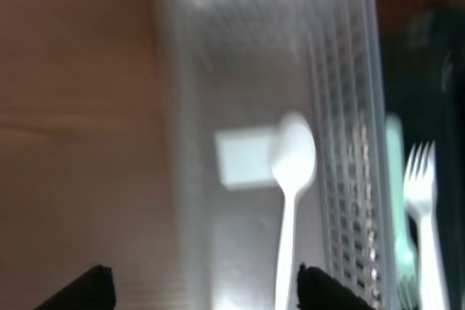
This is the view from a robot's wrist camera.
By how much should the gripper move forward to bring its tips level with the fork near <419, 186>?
0.175 m
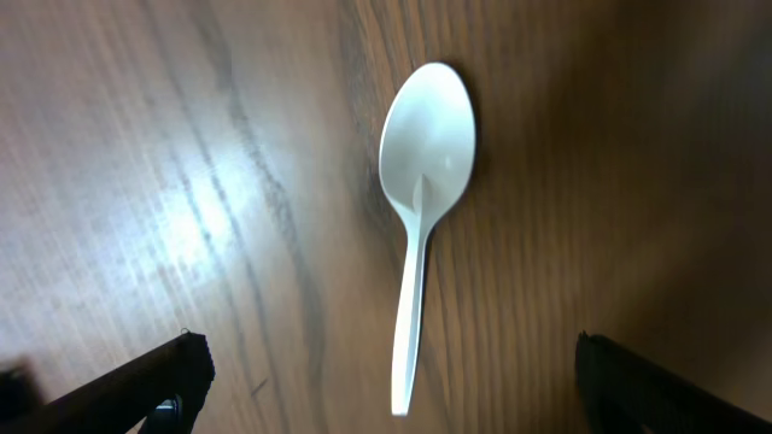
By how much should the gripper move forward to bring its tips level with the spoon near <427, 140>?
0.080 m
